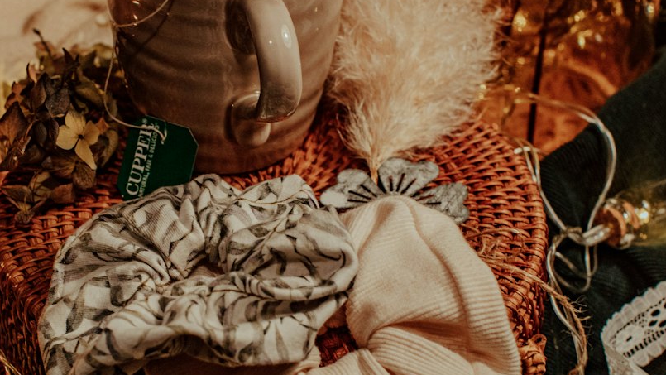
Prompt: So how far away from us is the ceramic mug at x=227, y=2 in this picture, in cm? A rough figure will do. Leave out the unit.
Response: 60

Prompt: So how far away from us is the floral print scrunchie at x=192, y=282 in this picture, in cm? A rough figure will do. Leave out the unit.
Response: 60

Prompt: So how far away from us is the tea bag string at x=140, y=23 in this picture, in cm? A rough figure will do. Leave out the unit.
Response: 62

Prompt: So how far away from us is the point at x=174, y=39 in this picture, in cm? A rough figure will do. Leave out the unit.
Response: 62

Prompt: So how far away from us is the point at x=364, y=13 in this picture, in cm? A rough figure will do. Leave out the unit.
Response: 69

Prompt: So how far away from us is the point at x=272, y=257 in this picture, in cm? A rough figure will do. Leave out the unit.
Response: 59

